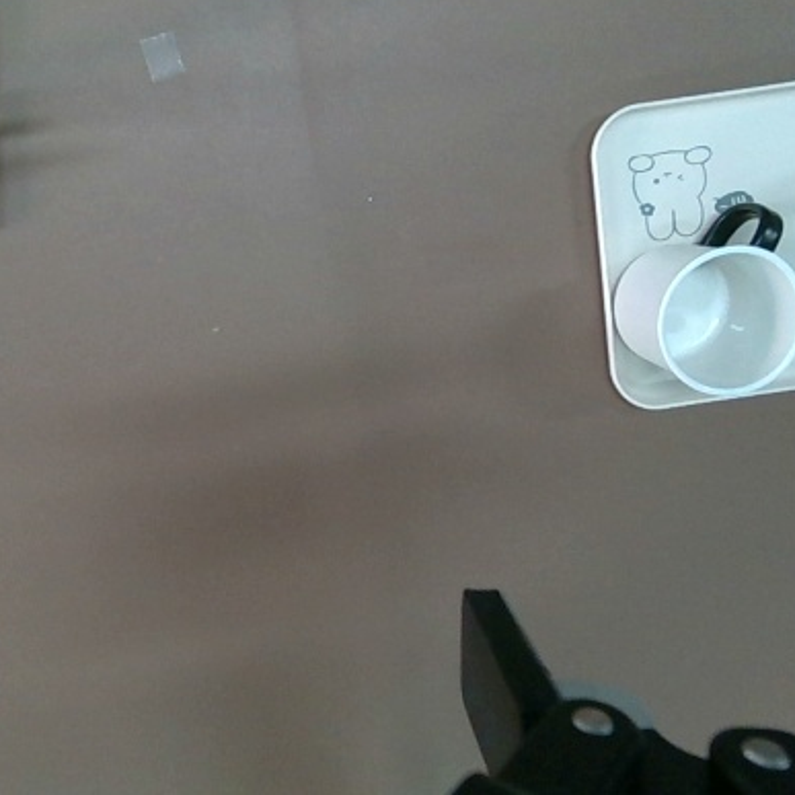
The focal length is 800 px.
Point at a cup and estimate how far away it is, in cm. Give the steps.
Position in the image: (711, 311)
Edge pixels: (683, 245), (760, 388)
Size in pixels = sqrt((760 - 683)^2 + (388 - 245)^2) = 162 px
Real size ≈ 10.8 cm
Depth = focal length * real size / size in pixels = 800 * 10.8 / 162 = 53.3 cm
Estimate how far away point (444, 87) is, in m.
0.551
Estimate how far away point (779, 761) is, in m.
0.092
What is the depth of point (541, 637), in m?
0.608
